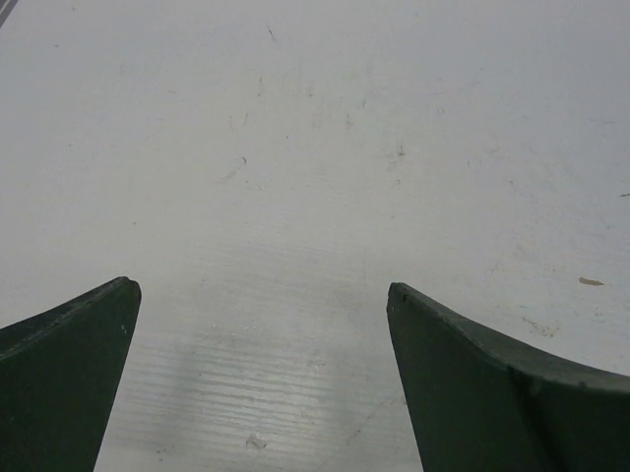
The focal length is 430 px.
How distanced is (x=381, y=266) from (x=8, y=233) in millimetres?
205

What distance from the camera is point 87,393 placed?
10.5 cm

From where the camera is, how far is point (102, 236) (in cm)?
22.3

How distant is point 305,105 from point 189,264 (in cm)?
13.2

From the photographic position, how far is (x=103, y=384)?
0.380 ft

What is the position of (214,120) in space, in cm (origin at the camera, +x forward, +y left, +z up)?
(26.8, 6.5, 7.4)

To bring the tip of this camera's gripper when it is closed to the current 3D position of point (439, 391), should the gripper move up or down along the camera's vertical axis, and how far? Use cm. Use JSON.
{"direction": "down", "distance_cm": 1.8}

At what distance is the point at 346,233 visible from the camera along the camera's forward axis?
0.240 m

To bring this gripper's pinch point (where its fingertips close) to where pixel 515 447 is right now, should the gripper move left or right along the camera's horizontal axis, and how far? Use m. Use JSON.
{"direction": "right", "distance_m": 0.052}

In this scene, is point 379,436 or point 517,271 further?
point 517,271

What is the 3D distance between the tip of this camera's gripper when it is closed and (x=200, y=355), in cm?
7.4

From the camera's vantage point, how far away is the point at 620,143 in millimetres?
292

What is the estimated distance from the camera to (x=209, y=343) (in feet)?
0.667

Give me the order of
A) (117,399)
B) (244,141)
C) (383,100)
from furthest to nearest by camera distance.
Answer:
(383,100) → (244,141) → (117,399)

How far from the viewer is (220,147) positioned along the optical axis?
0.851ft

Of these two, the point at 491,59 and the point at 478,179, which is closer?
the point at 478,179

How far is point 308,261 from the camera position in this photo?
0.755 ft

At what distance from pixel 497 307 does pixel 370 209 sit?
0.084 metres

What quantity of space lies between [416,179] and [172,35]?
0.663 feet

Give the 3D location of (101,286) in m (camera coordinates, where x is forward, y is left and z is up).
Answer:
(0.124, 0.065, -0.015)

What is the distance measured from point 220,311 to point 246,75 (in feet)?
0.551

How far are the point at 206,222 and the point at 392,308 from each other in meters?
0.128

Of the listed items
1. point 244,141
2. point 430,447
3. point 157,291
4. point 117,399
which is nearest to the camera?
point 430,447

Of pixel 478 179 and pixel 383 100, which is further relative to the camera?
pixel 383 100

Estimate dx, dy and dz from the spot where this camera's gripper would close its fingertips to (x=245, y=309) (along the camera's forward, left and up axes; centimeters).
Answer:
(6.5, 1.6, -1.8)

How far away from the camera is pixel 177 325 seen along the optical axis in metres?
0.205

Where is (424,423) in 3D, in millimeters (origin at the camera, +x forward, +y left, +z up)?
(113, -28, -49)
